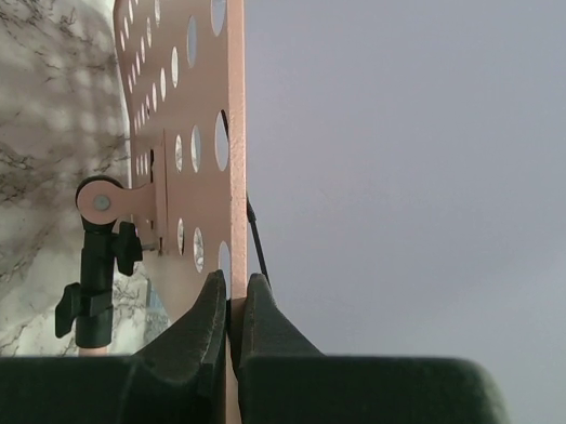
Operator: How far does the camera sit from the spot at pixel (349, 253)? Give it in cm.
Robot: It's 70.3 cm away.
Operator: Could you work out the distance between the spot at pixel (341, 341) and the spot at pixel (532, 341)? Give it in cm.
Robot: About 29.4 cm, straight-line.
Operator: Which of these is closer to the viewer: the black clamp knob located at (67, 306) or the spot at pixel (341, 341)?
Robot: The black clamp knob located at (67, 306), by the look of it.
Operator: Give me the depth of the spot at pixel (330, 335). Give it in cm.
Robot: About 72.4 cm from the camera.
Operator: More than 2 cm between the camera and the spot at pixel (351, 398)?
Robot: Yes
